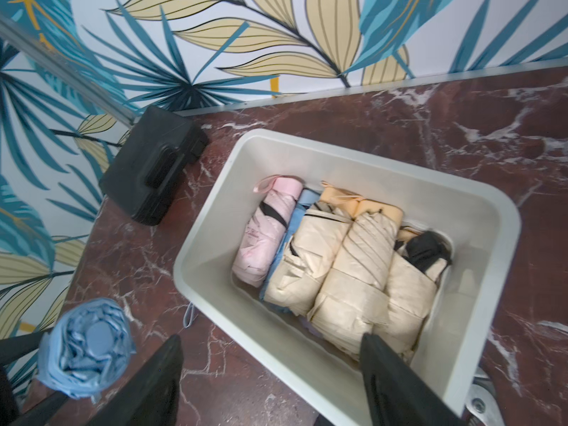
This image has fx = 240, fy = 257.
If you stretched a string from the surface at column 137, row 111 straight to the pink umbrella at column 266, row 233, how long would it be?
Just about 0.649 m.
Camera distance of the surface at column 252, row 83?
Close to 0.522 m.
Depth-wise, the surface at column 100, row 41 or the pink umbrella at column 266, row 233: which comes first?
The pink umbrella at column 266, row 233 is the nearer one.
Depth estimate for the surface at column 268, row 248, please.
Estimated at 0.336 m.
